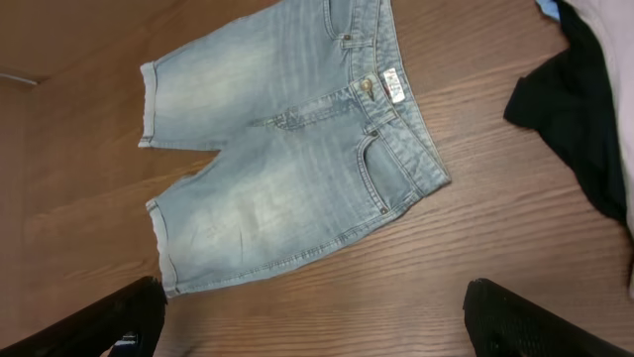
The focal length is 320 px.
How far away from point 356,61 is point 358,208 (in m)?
0.228

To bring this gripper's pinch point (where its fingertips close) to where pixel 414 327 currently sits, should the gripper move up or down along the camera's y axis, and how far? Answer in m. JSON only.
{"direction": "down", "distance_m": 0.162}

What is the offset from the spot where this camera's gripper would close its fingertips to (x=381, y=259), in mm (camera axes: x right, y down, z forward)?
(94, 79, 351)

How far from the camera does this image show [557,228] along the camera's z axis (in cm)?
36.5

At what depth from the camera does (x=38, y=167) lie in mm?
860

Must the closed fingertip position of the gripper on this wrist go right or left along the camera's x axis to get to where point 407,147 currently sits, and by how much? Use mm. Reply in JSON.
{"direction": "right", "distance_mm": 127}

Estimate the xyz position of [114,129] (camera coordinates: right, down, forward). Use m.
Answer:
(-0.461, -0.110, 0.736)

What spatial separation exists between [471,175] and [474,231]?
0.072 metres

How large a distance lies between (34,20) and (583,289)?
1.066m

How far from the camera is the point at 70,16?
2.272ft

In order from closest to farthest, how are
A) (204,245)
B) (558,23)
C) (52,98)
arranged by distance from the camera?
1. (558,23)
2. (204,245)
3. (52,98)

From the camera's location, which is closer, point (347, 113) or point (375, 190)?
point (375, 190)

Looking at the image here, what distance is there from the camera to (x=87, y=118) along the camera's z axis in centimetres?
78.8

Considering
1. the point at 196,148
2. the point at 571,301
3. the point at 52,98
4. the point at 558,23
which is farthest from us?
the point at 52,98

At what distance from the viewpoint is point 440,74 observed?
442 millimetres

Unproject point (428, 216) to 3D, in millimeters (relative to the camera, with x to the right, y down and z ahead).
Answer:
(152, 53, 427)

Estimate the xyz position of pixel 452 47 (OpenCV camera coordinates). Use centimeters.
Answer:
(19.0, -17.9, 44.0)

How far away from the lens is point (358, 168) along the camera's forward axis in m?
0.466

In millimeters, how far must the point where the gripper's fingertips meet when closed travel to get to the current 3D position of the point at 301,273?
416

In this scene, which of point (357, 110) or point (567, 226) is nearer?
point (567, 226)

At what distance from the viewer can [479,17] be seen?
1.407 feet

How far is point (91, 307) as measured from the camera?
0.236 feet

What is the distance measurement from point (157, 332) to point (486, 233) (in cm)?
40.0

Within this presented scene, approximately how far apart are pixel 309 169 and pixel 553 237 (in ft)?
1.071

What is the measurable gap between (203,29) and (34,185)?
0.653m

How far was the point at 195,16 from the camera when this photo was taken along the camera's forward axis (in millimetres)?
667
